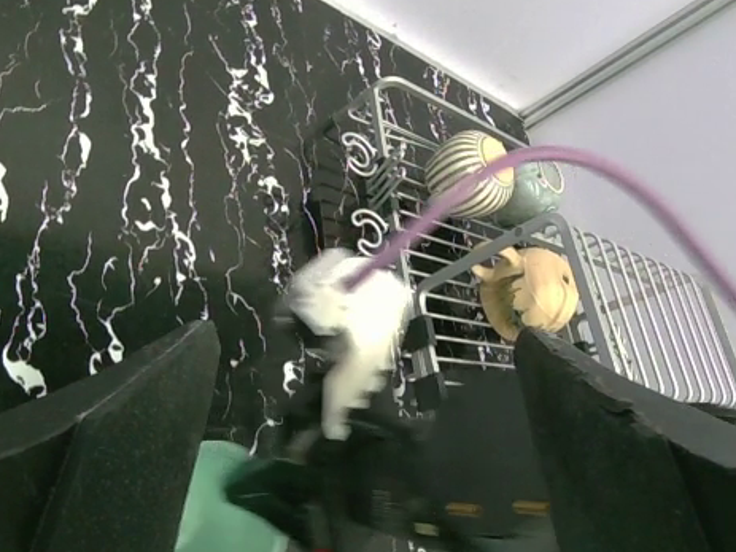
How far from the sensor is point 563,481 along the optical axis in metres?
0.119

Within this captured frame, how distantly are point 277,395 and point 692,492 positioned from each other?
1.573ft

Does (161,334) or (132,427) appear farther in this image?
(161,334)

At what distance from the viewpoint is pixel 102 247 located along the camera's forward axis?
472 millimetres

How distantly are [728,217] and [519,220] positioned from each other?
347 millimetres

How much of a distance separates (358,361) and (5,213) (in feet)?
0.982

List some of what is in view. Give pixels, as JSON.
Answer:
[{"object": "rack", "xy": [643, 328]}]

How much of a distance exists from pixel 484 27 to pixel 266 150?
490 millimetres

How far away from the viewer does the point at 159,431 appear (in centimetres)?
11.4

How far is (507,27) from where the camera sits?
3.111 ft

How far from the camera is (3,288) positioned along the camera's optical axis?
413 millimetres

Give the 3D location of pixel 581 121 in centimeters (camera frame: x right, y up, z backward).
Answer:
(37.7, 27.3, -108.5)

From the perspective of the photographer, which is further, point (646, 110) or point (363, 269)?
point (646, 110)

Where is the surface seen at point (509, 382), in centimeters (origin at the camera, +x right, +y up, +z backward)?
(5.2, -3.9, -22.8)

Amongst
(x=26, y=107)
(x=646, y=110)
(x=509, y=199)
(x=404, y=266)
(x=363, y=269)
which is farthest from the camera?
(x=646, y=110)

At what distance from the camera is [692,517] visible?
72 millimetres

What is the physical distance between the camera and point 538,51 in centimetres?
100.9

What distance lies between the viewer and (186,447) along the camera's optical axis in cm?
13.0
